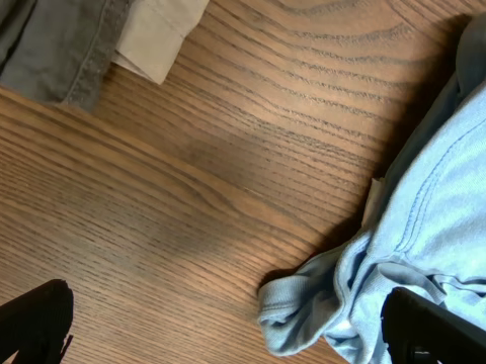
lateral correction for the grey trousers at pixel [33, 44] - Left
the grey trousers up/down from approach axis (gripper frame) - Up 6 cm
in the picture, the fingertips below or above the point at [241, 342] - Above
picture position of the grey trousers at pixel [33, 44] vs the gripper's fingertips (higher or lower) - Higher
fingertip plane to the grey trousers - 6 cm
